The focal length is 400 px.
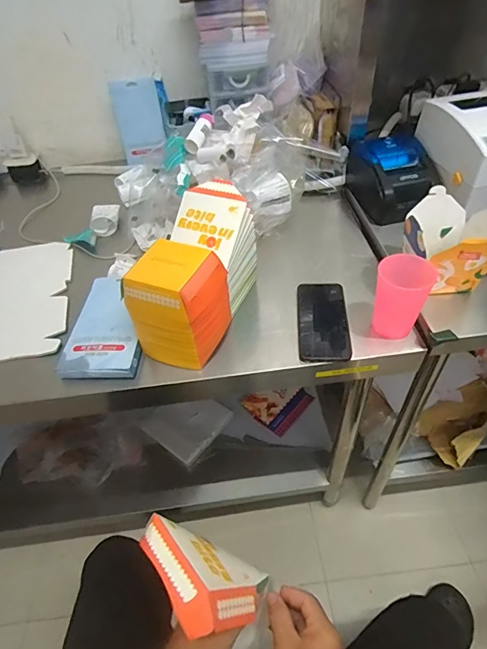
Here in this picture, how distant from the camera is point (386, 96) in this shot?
3.987 feet

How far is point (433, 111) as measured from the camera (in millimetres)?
757

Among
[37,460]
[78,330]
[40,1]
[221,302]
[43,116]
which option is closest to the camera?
[221,302]

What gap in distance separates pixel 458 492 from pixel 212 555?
3.378ft

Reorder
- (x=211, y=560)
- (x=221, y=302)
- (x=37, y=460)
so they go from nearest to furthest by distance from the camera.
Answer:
(x=211, y=560), (x=221, y=302), (x=37, y=460)

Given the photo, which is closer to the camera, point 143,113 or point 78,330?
point 78,330

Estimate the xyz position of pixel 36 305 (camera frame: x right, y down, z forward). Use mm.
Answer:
(-365, -34, 709)

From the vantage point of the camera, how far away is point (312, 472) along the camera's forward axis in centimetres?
109.4

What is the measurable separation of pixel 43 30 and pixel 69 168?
308mm

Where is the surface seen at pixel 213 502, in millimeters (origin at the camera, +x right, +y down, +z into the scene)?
(-81, 488, 1097)

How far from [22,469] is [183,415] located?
459 millimetres

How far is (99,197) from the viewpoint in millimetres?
1029

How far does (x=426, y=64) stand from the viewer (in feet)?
4.337

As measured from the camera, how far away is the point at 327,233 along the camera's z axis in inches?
39.35

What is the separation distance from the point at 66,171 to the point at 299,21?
2.320 ft

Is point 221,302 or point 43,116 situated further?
point 43,116

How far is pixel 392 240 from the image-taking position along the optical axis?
780mm

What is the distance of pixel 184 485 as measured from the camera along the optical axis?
1.122 metres

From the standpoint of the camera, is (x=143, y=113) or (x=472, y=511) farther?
(x=472, y=511)

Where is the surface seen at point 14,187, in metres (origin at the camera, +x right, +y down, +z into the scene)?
(-0.639, -0.383, 1.117)

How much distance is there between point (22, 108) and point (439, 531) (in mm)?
1550

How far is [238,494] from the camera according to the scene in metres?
1.101

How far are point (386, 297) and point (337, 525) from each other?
0.867m
